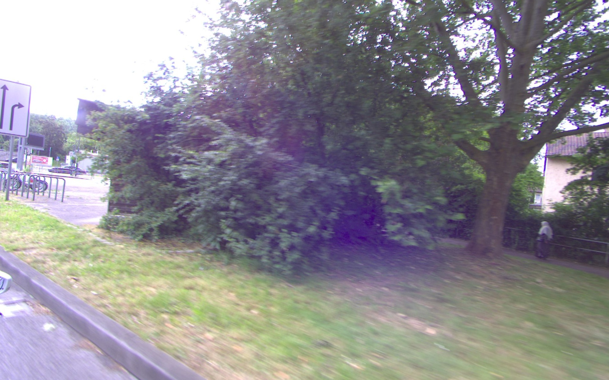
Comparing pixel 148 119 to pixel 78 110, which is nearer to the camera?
pixel 148 119

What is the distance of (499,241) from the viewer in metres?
9.53

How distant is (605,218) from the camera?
1414 centimetres

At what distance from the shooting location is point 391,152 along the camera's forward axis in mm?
6597

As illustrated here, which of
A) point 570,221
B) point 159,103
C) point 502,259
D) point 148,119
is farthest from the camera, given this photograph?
point 570,221

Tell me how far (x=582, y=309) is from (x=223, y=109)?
7634mm

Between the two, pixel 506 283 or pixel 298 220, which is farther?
pixel 506 283

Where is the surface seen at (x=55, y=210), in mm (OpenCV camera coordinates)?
(-7693, 344, 9620)

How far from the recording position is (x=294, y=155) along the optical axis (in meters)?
7.73

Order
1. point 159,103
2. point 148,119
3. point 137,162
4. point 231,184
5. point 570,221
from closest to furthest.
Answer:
point 231,184
point 148,119
point 137,162
point 159,103
point 570,221

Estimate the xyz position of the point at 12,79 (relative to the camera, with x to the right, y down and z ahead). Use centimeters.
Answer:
(-912, -358, 974)

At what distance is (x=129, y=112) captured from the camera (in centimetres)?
618

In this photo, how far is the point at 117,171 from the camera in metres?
6.40

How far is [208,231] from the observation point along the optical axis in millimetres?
6310

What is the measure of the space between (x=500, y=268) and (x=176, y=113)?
27.3 ft

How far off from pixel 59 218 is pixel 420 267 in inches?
355

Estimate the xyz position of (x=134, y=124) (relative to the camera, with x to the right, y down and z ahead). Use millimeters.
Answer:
(-3753, -1552, 6846)

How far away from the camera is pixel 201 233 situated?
22.3 feet

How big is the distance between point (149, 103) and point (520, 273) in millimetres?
9667

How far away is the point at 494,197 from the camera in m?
9.57

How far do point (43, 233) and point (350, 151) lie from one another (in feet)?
21.3

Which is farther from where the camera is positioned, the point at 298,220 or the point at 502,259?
the point at 502,259

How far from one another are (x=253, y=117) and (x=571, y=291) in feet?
25.3
